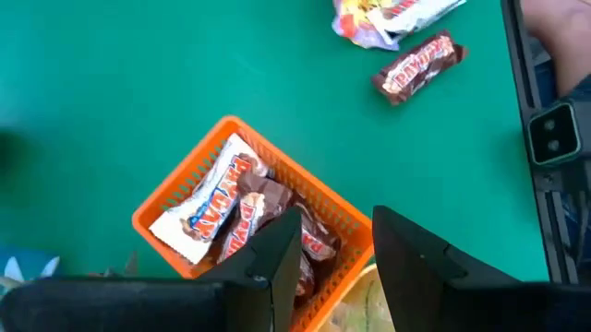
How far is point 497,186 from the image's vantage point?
266 mm

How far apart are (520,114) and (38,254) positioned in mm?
458

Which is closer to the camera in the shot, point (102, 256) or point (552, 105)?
point (552, 105)

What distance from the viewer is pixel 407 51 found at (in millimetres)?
280

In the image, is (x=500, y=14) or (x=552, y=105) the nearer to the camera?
(x=552, y=105)

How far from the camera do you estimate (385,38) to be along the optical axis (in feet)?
0.991

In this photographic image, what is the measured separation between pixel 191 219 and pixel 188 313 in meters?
0.198

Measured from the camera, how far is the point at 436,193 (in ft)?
0.883

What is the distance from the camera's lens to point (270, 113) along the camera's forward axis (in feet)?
0.995

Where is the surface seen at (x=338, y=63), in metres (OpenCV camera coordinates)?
(0.042, -0.111, 0.314)

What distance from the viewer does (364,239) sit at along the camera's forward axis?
0.216 metres

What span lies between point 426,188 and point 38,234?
37.1 centimetres

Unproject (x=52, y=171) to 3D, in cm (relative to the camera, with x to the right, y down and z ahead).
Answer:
(-25.3, 0.2, 30.4)

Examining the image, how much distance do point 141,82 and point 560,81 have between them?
0.507 metres

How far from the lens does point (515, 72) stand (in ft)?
0.970

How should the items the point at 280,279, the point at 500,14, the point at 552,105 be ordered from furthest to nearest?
the point at 500,14, the point at 552,105, the point at 280,279

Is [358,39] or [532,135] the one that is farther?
[358,39]

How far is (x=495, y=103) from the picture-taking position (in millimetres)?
288

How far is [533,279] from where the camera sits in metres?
0.243

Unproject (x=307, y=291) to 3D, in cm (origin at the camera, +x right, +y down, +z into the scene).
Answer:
(0.7, 9.4, 22.8)

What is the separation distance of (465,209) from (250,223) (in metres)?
0.188

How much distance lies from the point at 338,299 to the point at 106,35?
380 millimetres

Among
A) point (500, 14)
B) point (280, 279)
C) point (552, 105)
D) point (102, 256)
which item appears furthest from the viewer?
point (500, 14)
